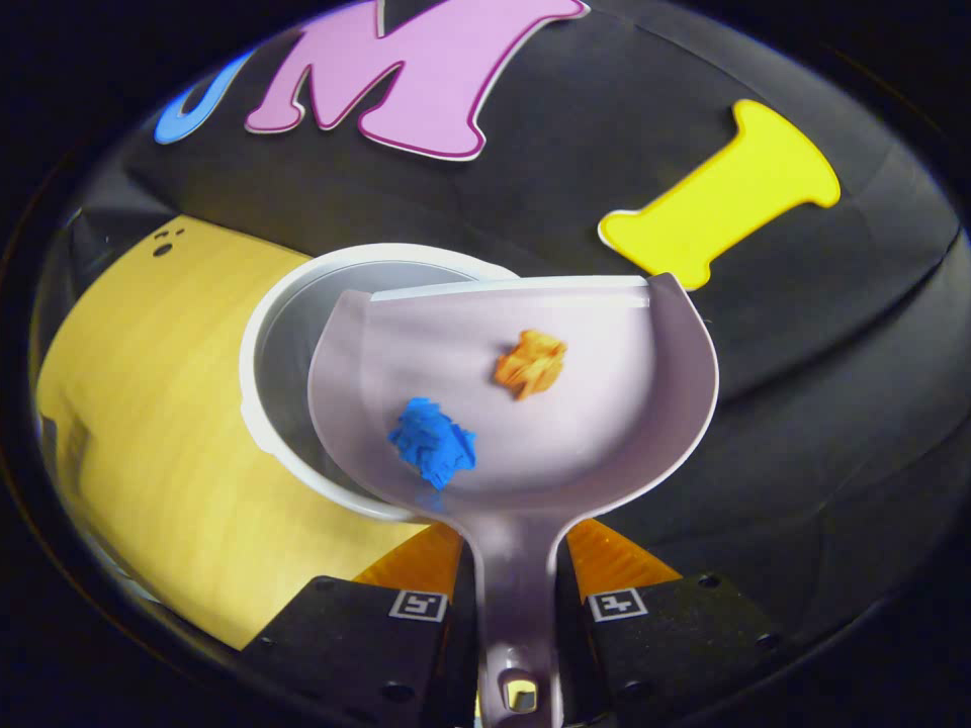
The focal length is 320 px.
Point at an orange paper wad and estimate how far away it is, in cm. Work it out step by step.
Position in the image: (530, 364)
Opposite edges: (512, 348), (554, 382)
Size in pixels = √((554 - 512)² + (382 - 348)²) = 54 px
Actual size ≈ 3.1 cm
Distance from the camera = focal length · actual size / size in pixels = 320 · 3.1 / 54 = 18.4 cm
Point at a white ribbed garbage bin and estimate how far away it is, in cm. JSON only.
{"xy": [274, 354], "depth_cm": 17.9}
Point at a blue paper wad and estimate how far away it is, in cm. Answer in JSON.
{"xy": [433, 443], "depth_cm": 15.7}
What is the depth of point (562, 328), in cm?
18.3
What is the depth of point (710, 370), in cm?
13.8
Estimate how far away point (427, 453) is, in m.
0.154
